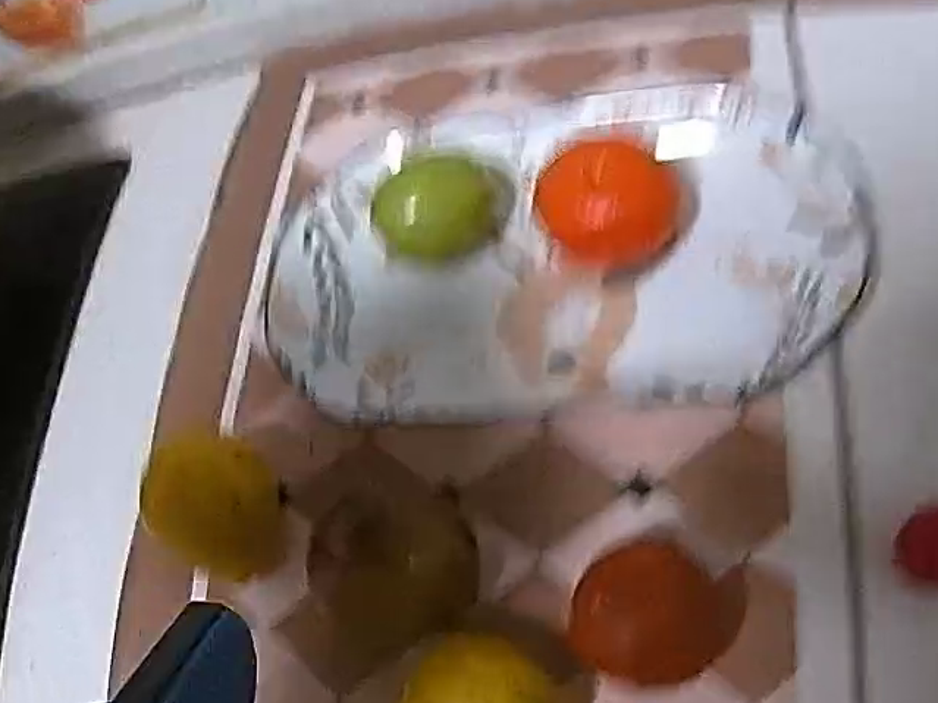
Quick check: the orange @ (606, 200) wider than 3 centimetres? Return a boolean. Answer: True
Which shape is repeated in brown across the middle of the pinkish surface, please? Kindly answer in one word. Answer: Diamond
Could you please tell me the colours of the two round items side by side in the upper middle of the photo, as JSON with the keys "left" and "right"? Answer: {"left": "green", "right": "orange"}
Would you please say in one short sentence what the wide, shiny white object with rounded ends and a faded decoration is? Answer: It is a decorated serving plate or tray.
